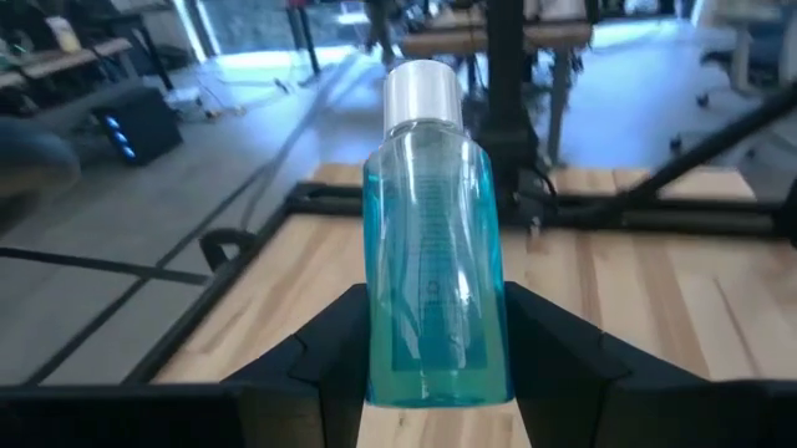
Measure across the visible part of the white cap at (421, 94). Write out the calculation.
True span ≈ 2.2 cm
Opposite edges: (385, 96), (461, 92)
Span in the image = √((461 − 385)² + (96 − 92)²) = 76 px
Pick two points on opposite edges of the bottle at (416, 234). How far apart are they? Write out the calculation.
True span ≈ 3.4 cm
Opposite edges: (364, 235), (498, 233)
Span in the image = √((498 − 364)² + (235 − 233)²) = 134 px
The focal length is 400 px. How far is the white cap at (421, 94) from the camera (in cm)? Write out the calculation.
Depth = focal length × true span ÷ span in the image = 400 × 2.2 ÷ 76 = 11.6 cm
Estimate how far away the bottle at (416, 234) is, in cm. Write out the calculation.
Depth = focal length × true span ÷ span in the image = 400 × 3.4 ÷ 134 = 10.1 cm
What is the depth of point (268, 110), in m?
3.98
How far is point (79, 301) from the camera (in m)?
1.96
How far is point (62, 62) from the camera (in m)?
2.82
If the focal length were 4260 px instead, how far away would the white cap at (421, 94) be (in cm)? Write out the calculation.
Depth = focal length × true span ÷ span in the image = 4260 × 2.2 ÷ 76 = 123.3 cm
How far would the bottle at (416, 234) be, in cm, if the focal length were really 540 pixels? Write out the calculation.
Depth = focal length × true span ÷ span in the image = 540 × 3.4 ÷ 134 = 13.7 cm
